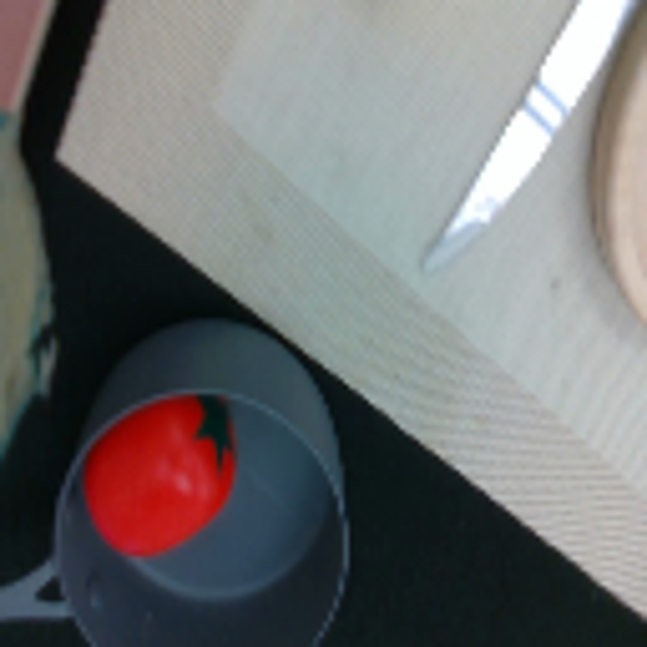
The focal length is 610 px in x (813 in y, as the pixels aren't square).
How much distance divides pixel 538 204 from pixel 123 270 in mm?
174

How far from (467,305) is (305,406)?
0.08 metres

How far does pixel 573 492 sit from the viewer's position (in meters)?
0.30

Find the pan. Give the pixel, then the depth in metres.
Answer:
(189, 593), 0.301 metres

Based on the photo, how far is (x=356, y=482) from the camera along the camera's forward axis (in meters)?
0.30

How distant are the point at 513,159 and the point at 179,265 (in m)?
0.14

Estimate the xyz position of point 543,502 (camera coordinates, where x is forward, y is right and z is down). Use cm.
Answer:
(30.0, 10.7, 6.3)

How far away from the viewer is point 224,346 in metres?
0.25

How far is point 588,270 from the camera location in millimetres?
265

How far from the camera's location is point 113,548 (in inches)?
11.38

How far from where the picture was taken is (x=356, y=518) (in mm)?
304

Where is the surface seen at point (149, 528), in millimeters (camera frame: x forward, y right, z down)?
(263, -74, 63)

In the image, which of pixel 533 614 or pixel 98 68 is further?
pixel 533 614

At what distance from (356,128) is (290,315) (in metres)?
0.07

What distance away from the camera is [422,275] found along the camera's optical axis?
0.871 ft

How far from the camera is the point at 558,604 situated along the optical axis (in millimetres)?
321
